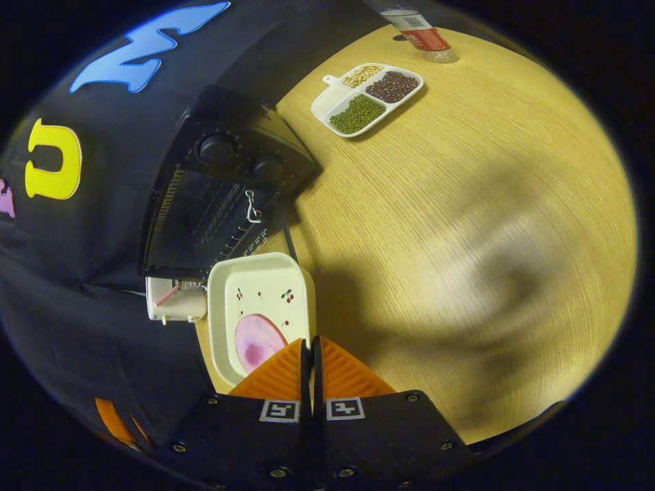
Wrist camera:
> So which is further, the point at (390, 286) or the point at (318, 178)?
point at (318, 178)
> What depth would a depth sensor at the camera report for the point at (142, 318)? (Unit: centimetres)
72.9
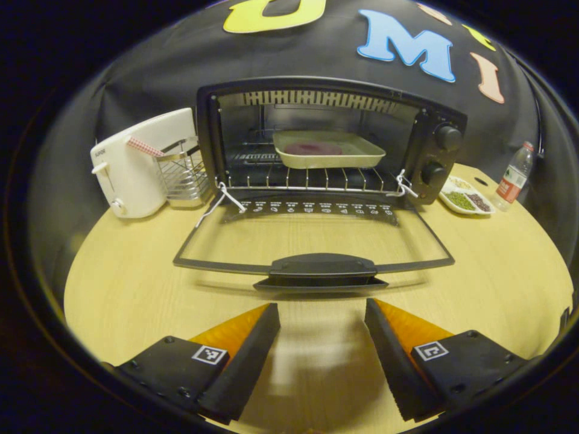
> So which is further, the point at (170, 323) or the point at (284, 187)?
point at (284, 187)
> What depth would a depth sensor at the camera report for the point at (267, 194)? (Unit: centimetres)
27.3
